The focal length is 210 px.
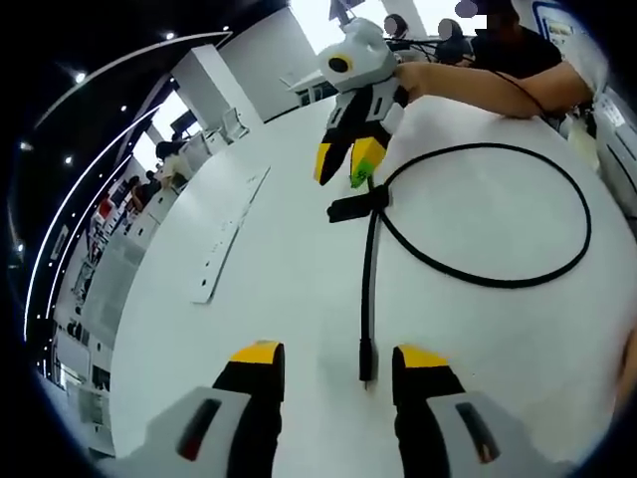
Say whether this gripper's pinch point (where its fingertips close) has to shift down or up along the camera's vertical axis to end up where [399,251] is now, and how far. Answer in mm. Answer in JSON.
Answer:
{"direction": "up", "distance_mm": 45}

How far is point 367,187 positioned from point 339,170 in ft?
0.22

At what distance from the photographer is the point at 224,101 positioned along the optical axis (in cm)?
277.9

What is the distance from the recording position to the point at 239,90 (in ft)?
9.99

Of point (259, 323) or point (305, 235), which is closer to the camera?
point (259, 323)

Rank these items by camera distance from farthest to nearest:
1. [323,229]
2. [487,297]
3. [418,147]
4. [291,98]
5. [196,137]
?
[291,98] → [196,137] → [418,147] → [323,229] → [487,297]

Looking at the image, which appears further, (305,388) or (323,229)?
(323,229)

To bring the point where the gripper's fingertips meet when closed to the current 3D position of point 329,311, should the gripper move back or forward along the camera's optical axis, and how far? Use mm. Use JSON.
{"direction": "forward", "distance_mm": 44}

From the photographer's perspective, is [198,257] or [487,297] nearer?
[487,297]

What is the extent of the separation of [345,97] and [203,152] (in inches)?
90.53

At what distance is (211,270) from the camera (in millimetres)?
267

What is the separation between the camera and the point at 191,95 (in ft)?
8.41

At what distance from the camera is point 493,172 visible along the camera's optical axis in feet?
0.59

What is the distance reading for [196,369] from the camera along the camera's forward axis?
0.586 feet

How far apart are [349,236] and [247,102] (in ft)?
15.21

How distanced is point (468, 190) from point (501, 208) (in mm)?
41

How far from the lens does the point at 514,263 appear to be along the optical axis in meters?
0.12

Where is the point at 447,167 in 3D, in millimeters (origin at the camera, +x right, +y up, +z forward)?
(132, 90, 210)

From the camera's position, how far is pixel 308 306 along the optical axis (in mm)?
179

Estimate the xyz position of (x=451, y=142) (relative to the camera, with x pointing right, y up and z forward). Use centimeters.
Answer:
(16.1, 14.1, 23.3)

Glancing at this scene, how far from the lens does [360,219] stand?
0.21 meters

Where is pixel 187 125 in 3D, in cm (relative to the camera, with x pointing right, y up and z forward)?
(-293.7, 235.8, 289.3)

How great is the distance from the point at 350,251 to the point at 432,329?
0.10 meters

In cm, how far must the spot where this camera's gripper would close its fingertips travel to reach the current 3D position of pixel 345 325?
3.6

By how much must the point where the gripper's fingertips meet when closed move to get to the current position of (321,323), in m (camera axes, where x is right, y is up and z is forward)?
(-0.008, -0.014, 0.040)

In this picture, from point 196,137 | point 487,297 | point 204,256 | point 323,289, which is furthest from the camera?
point 196,137

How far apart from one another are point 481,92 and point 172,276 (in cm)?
63.8
